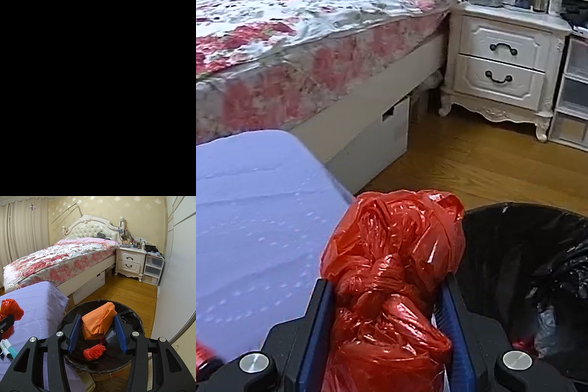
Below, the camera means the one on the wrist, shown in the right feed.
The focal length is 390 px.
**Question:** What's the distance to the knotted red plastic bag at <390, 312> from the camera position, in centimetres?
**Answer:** 10.0

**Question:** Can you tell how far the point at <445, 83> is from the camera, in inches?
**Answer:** 69.2

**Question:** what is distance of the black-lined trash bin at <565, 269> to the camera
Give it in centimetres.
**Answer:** 40.9

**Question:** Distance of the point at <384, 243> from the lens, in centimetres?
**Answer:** 11.2

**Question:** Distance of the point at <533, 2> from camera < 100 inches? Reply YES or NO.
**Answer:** YES

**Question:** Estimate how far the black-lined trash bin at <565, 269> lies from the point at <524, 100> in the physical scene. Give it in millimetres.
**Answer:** 1393

